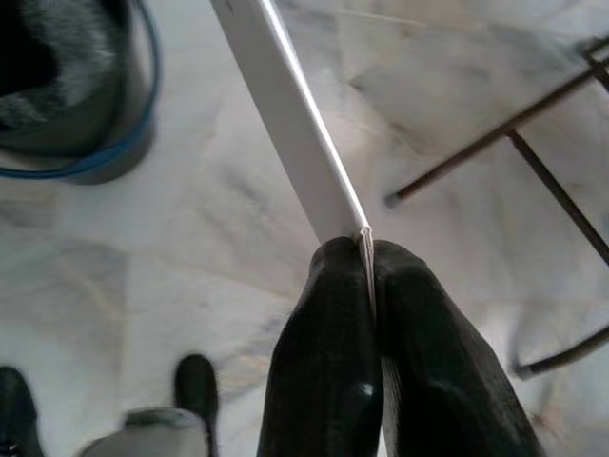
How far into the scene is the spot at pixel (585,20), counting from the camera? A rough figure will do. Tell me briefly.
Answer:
90 centimetres or so.
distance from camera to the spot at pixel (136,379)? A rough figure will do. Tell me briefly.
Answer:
I'd estimate 64 centimetres.
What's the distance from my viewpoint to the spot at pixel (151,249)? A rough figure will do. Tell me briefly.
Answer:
About 67 centimetres from the camera.
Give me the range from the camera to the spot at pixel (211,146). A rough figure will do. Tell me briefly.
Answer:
72 centimetres, roughly.
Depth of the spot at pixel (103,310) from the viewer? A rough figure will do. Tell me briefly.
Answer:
Estimated at 65 centimetres.
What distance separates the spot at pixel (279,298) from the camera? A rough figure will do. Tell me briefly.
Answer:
Close to 69 centimetres.
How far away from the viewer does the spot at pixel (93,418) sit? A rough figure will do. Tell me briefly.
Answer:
Approximately 62 centimetres.
